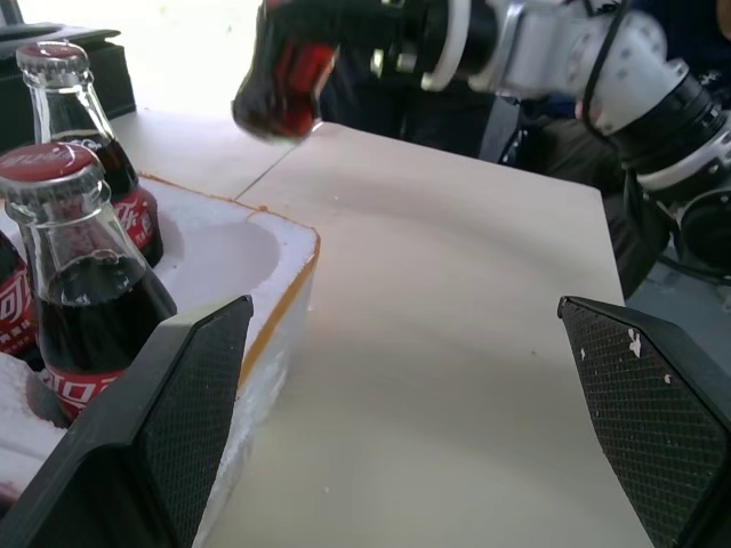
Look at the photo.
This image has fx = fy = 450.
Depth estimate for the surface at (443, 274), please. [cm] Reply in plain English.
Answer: The estimated depth of the surface at (443, 274) from the camera is 41.7 centimetres.
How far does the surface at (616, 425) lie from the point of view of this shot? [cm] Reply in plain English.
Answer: From where the picture was taken, the surface at (616, 425) is about 8.1 centimetres away.
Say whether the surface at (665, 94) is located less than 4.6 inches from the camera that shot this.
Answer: no
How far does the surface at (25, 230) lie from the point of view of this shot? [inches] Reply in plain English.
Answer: The surface at (25, 230) has a depth from the camera of 5.4 inches.
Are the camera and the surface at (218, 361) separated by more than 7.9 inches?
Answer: no
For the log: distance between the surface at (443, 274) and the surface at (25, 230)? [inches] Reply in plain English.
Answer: Straight-line distance, the surface at (443, 274) to the surface at (25, 230): 13.0 inches.
